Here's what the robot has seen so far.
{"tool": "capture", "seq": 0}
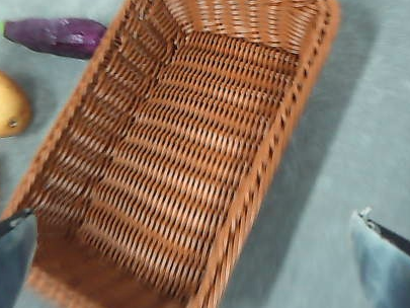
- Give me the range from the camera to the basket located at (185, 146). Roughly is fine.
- 39 cm
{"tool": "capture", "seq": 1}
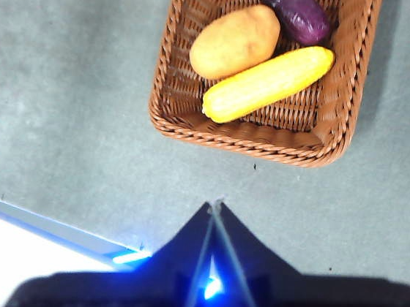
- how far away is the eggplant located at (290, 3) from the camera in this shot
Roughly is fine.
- 30 cm
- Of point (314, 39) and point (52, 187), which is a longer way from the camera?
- point (52, 187)
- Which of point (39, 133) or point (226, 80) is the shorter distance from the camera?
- point (226, 80)
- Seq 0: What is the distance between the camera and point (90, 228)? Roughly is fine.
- 40 cm
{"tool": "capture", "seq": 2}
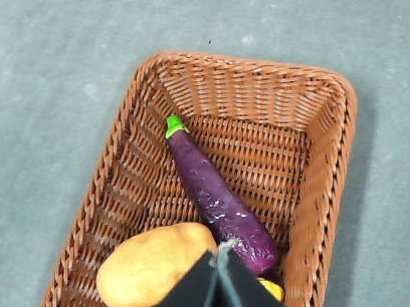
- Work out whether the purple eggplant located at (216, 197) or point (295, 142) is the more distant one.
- point (295, 142)
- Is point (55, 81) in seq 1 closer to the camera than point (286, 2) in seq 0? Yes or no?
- no
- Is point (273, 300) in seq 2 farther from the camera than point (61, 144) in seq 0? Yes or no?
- no
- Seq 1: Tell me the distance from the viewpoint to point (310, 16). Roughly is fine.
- 30 cm
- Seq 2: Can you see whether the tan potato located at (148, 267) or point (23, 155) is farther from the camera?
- point (23, 155)
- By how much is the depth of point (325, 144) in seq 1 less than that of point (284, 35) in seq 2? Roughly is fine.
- 20 cm
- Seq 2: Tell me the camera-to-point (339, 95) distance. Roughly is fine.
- 36 cm
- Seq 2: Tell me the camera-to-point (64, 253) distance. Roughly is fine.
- 34 cm
